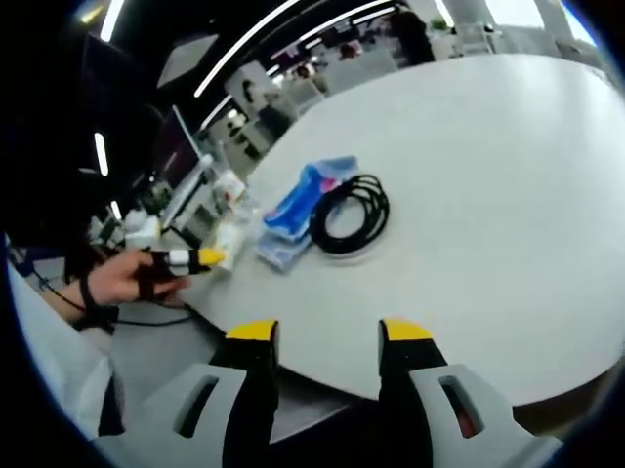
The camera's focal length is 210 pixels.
<question>what is distance of the point at x=241, y=186 to the camera
Report lengths in m. Number only.</question>
<answer>0.421</answer>
<question>Find the distance between the point at x=496, y=236 and the camera. Report lengths in m. Number only.</question>
<answer>0.144</answer>
<question>How far off is the point at x=359, y=195 from whoever took this picture, in m? Number only.</question>
<answer>0.274</answer>
<question>please estimate depth for the point at x=439, y=84
Report lengths in m. Number only.</question>
<answer>0.428</answer>
<question>So which is further, the point at x=321, y=367 or the point at x=291, y=320?</question>
<answer>point at x=291, y=320</answer>
<question>Can you tell how far the point at x=229, y=115 is from the camera, in m? Number only.</question>
<answer>3.641</answer>
<question>Between the point at x=229, y=115 and the point at x=241, y=186, what's the distance, in m? Number only.</question>
<answer>4.384</answer>
